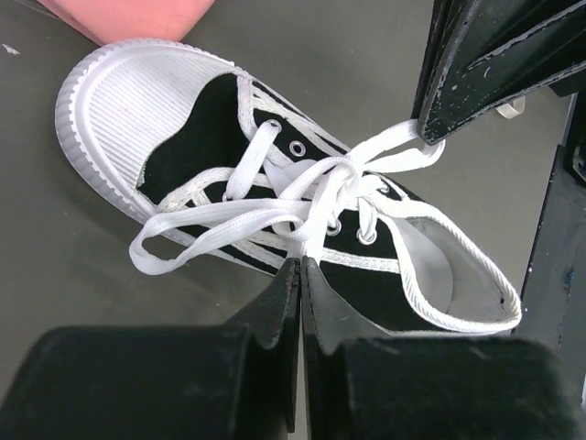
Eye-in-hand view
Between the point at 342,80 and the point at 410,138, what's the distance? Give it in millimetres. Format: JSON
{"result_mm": 114}

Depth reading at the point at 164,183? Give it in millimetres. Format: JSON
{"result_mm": 152}

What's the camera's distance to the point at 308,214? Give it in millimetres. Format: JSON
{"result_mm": 140}

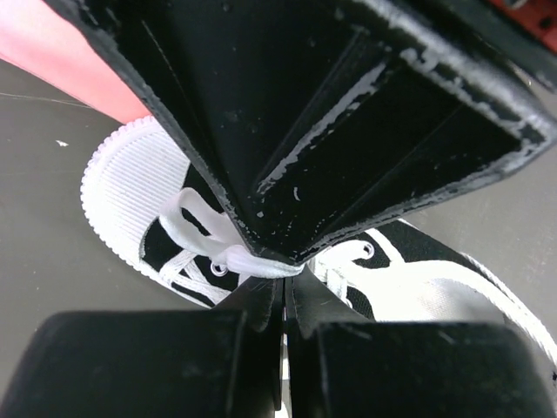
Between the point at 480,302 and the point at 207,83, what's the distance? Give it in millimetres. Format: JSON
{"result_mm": 180}

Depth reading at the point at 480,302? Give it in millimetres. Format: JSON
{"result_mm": 177}

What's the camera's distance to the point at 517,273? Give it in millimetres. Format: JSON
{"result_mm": 227}

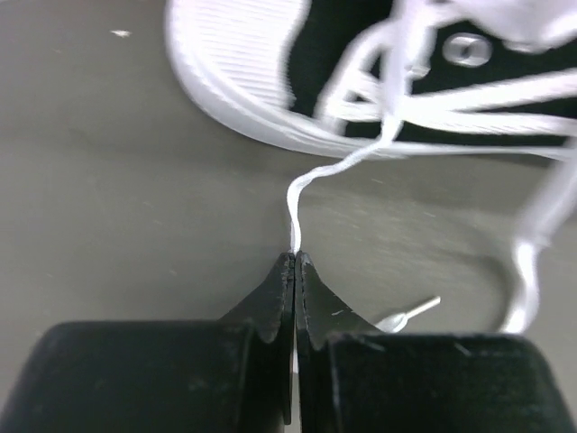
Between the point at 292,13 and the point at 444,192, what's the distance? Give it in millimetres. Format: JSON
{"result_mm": 95}

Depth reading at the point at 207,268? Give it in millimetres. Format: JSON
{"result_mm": 155}

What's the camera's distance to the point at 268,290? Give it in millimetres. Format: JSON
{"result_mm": 103}

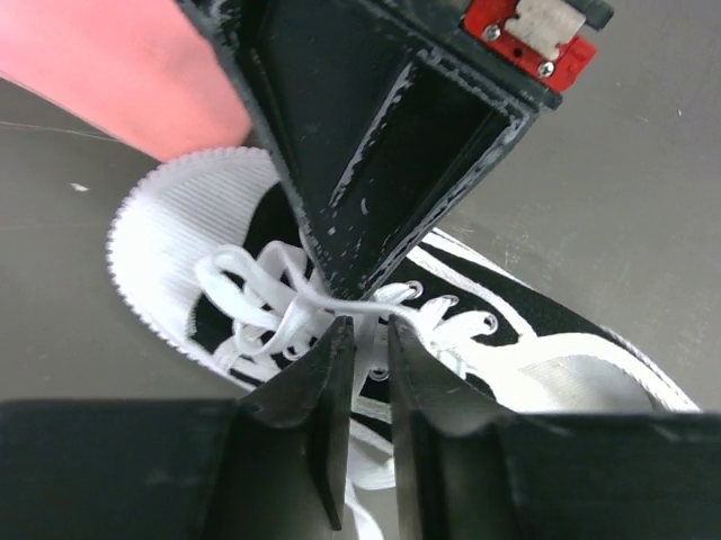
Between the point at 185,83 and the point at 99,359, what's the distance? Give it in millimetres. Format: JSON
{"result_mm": 126}

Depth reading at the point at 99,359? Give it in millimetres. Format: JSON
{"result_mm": 191}

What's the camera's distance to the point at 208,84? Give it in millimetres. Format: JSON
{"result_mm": 191}

